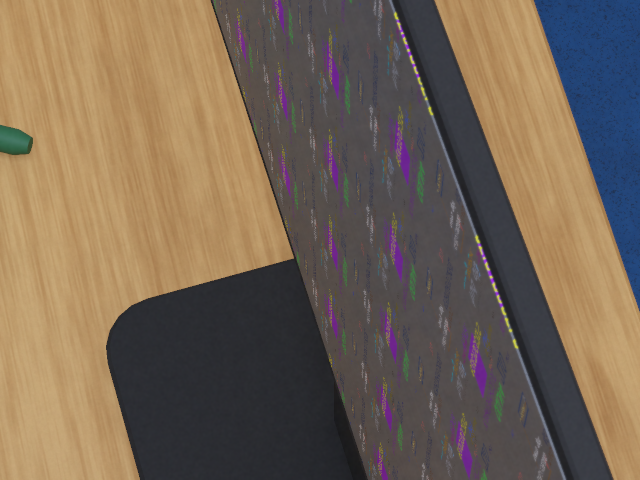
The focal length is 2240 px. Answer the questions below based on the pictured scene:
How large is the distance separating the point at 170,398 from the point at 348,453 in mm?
87

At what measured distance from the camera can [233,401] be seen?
100.9cm

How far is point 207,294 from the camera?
1.031m

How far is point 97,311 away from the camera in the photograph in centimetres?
103.8

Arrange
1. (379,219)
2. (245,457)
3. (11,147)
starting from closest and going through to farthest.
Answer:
(379,219)
(245,457)
(11,147)

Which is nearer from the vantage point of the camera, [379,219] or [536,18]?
[379,219]

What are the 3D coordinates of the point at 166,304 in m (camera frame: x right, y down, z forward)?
(-0.071, 0.030, 1.029)

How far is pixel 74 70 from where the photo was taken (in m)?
1.093

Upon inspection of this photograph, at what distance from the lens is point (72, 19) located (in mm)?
1105

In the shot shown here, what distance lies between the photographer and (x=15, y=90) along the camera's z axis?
1088mm

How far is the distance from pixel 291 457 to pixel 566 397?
1.727 feet

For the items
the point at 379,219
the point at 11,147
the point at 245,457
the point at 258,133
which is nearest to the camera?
the point at 379,219

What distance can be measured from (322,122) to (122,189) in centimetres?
37.5

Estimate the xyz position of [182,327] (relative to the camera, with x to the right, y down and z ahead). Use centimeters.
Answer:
(-6.3, 4.0, 102.4)

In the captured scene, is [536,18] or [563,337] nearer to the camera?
[563,337]

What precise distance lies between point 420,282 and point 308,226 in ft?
0.719

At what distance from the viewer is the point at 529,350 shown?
0.484 meters

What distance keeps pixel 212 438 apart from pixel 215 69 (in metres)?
0.195

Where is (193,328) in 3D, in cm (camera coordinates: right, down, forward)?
(-5.8, 4.1, 102.4)

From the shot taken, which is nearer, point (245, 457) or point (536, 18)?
point (245, 457)

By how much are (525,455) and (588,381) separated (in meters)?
0.512

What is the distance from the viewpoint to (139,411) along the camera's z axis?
3.303 ft

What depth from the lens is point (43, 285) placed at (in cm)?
104.4
